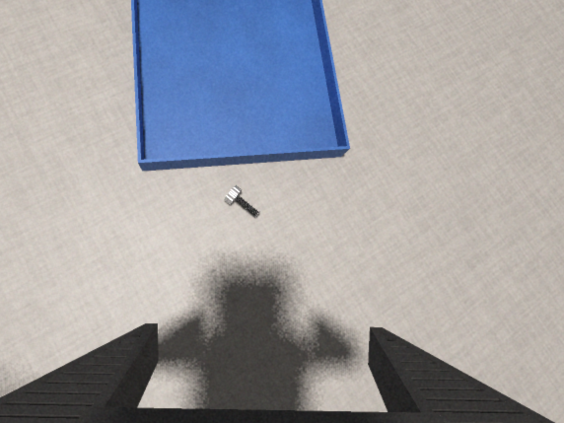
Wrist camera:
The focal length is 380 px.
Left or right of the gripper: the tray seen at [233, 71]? left
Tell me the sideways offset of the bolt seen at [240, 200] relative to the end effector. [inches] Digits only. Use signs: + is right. -0.7
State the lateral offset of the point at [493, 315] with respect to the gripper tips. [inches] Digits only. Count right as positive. +7.2
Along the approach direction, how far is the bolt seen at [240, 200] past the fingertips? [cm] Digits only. 15.6
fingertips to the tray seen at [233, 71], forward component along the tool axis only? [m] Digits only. 0.201
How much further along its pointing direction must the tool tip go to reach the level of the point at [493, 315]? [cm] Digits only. 16.4
